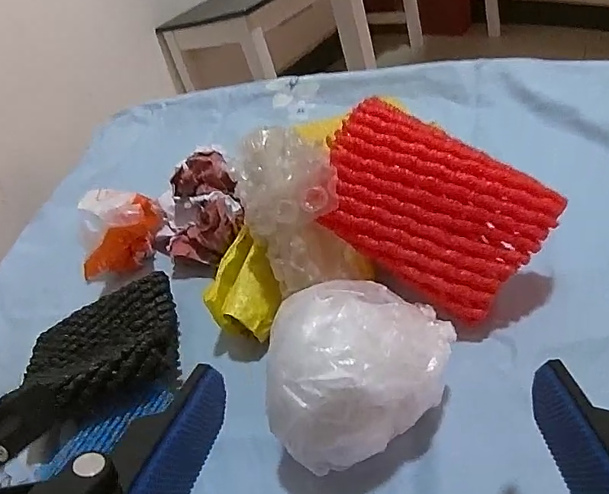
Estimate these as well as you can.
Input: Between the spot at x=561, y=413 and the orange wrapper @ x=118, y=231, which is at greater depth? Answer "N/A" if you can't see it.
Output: The orange wrapper @ x=118, y=231.
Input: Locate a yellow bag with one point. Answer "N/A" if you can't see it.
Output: x=244, y=292
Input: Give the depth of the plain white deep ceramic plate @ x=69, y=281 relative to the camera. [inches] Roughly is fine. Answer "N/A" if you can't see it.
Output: N/A
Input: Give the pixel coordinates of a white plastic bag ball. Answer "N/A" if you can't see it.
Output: x=351, y=376
